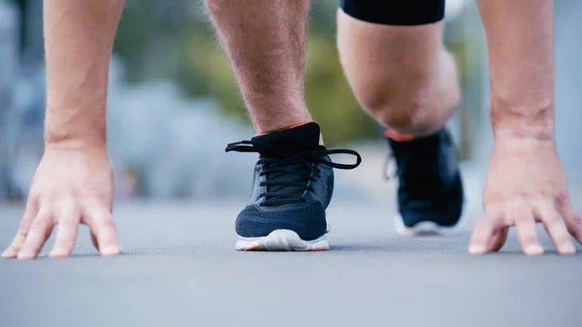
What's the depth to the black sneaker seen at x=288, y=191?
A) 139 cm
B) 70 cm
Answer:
A)
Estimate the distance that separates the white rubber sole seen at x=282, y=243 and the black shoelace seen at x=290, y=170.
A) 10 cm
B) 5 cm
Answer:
A)
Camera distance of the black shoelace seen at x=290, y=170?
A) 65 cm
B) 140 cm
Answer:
B)
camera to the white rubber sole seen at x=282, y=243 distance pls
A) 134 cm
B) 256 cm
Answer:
A)
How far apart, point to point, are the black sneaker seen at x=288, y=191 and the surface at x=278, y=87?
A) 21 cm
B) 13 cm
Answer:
B)
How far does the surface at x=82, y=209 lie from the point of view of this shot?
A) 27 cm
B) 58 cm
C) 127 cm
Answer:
C)
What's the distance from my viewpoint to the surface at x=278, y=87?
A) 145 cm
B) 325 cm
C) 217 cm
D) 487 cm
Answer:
A)
